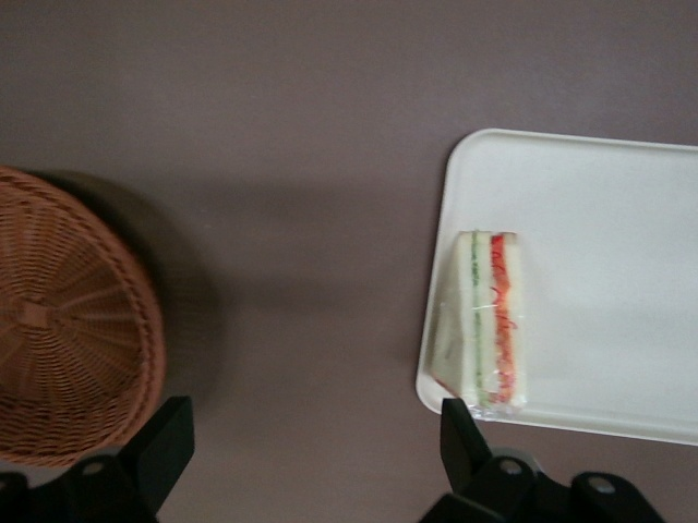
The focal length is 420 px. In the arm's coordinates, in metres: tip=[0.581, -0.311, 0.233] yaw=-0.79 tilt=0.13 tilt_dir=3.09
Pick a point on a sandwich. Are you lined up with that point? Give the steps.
Sandwich: at (490, 328)
Going straight down, the gripper lands at: (360, 262)
Offset right in the image ≈ 0.103 m
Offset up in the image ≈ -0.034 m
Image right, in the arm's axes = (cos(yaw), sin(yaw)) = (cos(-0.79), sin(-0.79)) = (0.704, -0.710)
Image up, in the arm's axes = (-sin(yaw), cos(yaw)) = (0.710, 0.704)
Move = offset right × image right + offset up × image up = 0.103 × (0.704, -0.710) + (-0.034) × (0.710, 0.704) = (0.048, -0.097) m
New position = tip + move = (0.581, -0.311) + (0.048, -0.097) = (0.629, -0.408) m
Distance to move = √(0.048² + (-0.097)²) = 0.108 m
Lined up (within 0.02 m)? 0.108 ≥ 0.02, so no
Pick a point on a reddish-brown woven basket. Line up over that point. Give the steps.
Reddish-brown woven basket: at (65, 328)
Going straight down, the gripper lands at: (360, 262)
Offset right in the image ≈ -0.285 m
Offset up in the image ≈ -0.066 m
Image right, in the arm's axes = (cos(yaw), sin(yaw)) = (cos(-0.79), sin(-0.79)) = (0.704, -0.710)
Image up, in the arm's axes = (-sin(yaw), cos(yaw)) = (0.710, 0.704)
Move = offset right × image right + offset up × image up = -0.285 × (0.704, -0.710) + (-0.066) × (0.710, 0.704) = (-0.247, 0.156) m
New position = tip + move = (0.581, -0.311) + (-0.247, 0.156) = (0.334, -0.155) m
Distance to move = √((-0.247)² + 0.156²) = 0.292 m
Lined up to begin with (within 0.02 m)? 0.292 ≥ 0.02, so no
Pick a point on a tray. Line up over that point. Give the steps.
Tray: at (611, 218)
Going straight down, the gripper lands at: (360, 262)
Offset right in the image ≈ 0.212 m
Offset up in the image ≈ 0.042 m
Image right, in the arm's axes = (cos(yaw), sin(yaw)) = (cos(-0.79), sin(-0.79)) = (0.704, -0.710)
Image up, in the arm's axes = (-sin(yaw), cos(yaw)) = (0.710, 0.704)
Move = offset right × image right + offset up × image up = 0.212 × (0.704, -0.710) + 0.042 × (0.710, 0.704) = (0.179, -0.121) m
New position = tip + move = (0.581, -0.311) + (0.179, -0.121) = (0.760, -0.432) m
Distance to move = √(0.179² + (-0.121)²) = 0.216 m
Lined up to begin with (within 0.02 m)? 0.216 ≥ 0.02, so no
